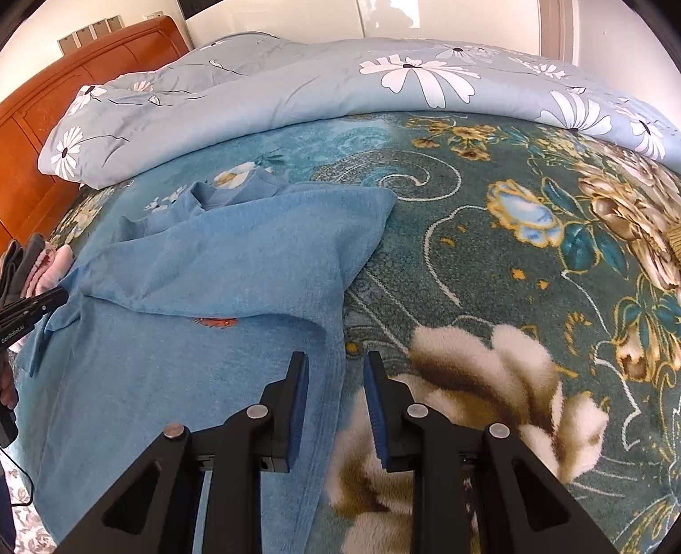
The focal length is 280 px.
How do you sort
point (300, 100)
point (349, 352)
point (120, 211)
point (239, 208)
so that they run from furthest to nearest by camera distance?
point (120, 211) → point (300, 100) → point (239, 208) → point (349, 352)

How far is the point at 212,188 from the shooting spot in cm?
29.8

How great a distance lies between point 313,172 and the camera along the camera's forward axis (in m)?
0.281

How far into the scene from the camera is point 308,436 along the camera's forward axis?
0.398ft

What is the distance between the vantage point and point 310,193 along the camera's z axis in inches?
8.56

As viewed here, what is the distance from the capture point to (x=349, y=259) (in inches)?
7.09

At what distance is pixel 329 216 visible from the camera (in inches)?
7.89

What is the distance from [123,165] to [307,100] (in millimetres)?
497

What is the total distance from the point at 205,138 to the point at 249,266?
1.250 feet

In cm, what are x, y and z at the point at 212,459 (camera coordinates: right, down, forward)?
(-3.7, 5.2, 6.0)

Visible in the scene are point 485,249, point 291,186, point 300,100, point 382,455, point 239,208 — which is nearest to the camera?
point 382,455

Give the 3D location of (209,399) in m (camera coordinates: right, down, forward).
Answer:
(-0.081, 0.075, 0.144)

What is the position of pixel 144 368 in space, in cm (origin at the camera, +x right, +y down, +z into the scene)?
(-15.3, 7.0, 16.6)

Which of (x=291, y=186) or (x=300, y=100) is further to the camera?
(x=300, y=100)

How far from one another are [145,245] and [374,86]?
14.11 inches

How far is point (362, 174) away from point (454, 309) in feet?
0.546

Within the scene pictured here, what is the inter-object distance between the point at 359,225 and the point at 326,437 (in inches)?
5.53

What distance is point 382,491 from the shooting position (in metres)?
0.100

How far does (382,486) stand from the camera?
0.335ft

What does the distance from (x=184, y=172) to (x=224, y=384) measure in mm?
399

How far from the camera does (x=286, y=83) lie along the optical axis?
386mm

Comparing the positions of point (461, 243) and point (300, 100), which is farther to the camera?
point (300, 100)

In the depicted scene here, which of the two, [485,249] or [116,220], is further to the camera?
[116,220]
